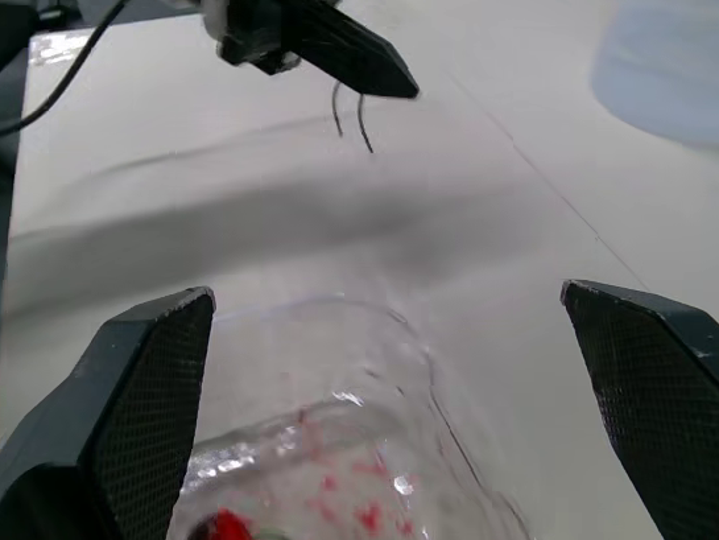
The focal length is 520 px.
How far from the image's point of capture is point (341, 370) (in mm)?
287

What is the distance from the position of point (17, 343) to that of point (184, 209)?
13.7cm

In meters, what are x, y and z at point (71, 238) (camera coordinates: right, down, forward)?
(-0.203, -0.022, 0.356)

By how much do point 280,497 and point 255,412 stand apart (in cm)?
4.6

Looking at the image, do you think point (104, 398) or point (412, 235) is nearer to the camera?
point (104, 398)

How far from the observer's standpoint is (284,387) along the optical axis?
281 millimetres

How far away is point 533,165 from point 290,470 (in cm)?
29.3

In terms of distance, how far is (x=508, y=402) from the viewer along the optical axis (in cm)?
27.3

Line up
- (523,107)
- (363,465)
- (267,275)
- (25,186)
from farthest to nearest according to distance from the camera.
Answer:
(523,107), (25,186), (267,275), (363,465)

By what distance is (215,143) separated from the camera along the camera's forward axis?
0.424 metres

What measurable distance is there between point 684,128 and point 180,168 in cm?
41.4

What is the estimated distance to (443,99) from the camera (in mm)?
466

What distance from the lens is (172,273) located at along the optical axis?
0.334 meters

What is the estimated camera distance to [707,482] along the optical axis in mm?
66

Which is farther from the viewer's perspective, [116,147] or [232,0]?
[116,147]

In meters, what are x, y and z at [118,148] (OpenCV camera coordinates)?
(-0.201, -0.101, 0.421)

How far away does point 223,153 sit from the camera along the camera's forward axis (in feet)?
1.360

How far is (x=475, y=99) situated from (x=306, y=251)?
0.235 meters

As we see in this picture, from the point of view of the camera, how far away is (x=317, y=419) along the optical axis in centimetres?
27.0

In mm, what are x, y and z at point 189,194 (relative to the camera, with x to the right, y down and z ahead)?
(-128, -56, 383)

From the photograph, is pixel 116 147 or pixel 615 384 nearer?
pixel 615 384

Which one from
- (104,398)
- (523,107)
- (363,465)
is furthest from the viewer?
(523,107)

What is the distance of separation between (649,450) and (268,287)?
0.268 m
